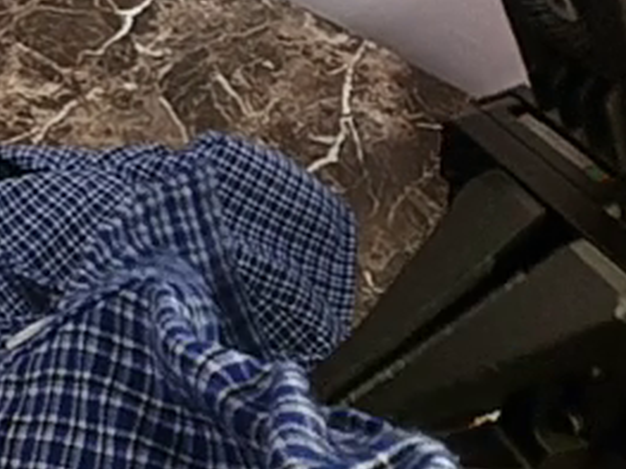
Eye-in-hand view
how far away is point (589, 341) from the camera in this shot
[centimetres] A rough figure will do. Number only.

14

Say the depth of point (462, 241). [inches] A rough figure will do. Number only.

6

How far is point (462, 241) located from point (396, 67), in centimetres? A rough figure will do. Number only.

48

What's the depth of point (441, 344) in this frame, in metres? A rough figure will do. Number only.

0.15

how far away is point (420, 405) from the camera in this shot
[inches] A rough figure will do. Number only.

6

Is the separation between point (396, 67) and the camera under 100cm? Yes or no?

yes

